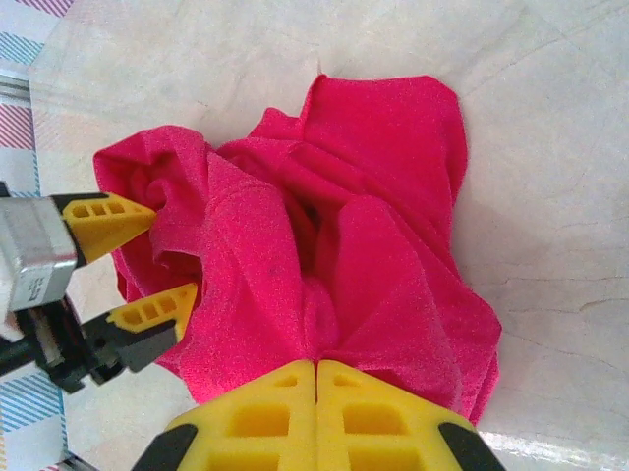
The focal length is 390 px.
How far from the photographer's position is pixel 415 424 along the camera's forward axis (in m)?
0.06

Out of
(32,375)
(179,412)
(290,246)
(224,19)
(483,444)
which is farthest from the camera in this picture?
(32,375)

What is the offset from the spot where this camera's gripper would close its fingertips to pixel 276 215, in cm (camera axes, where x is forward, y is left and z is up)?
(6.7, 1.5, 4.4)

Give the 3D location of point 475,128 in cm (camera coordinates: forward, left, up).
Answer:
(21.2, -9.1, 6.0)

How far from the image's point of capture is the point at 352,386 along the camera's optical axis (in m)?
0.08

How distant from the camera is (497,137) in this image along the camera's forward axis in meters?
0.20

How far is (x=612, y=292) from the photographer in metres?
0.18

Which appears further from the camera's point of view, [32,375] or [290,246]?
[32,375]

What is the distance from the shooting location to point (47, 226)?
0.18 meters

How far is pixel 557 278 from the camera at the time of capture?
0.625ft

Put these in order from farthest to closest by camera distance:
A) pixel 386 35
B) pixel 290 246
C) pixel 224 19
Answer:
pixel 224 19 → pixel 386 35 → pixel 290 246

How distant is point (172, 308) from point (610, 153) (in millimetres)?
258

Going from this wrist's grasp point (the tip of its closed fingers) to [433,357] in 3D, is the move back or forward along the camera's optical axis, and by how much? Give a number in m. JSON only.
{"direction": "forward", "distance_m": 0.022}

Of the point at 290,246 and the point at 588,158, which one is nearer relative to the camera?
the point at 290,246

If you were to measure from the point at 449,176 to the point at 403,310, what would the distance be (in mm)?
115

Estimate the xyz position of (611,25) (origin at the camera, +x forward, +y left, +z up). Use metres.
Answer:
(0.172, -0.135, 0.095)

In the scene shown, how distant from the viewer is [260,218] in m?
0.16

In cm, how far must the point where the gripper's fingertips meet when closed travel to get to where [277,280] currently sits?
5.2

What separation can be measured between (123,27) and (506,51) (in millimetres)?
451

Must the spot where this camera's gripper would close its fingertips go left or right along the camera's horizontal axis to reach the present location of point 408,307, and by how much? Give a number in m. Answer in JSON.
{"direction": "right", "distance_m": 0.031}

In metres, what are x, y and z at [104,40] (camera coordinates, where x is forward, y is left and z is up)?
(0.500, 0.269, 0.257)

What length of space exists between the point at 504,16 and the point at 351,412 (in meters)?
0.22

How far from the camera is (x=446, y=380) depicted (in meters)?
0.11

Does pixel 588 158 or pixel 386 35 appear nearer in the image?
pixel 588 158

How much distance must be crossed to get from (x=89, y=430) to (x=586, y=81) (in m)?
0.75

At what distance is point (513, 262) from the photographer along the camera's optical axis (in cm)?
20.3

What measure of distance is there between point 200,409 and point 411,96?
198 millimetres
